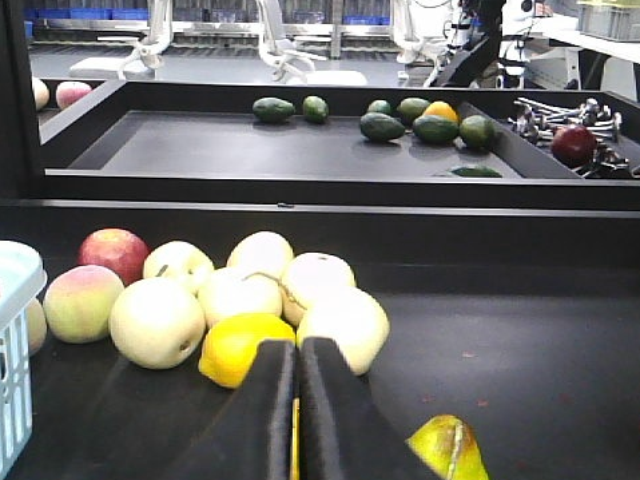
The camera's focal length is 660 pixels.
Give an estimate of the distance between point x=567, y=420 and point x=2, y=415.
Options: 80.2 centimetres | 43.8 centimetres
43.8 centimetres
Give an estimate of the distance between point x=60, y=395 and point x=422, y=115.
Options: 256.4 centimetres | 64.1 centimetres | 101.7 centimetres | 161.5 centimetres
101.7 centimetres
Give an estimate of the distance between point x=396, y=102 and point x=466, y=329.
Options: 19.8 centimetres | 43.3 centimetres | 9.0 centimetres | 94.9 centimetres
94.9 centimetres
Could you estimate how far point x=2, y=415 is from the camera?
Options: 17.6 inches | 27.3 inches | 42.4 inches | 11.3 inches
17.6 inches
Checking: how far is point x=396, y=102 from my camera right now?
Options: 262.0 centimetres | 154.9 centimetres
154.9 centimetres
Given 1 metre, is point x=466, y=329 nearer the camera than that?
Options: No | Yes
Yes
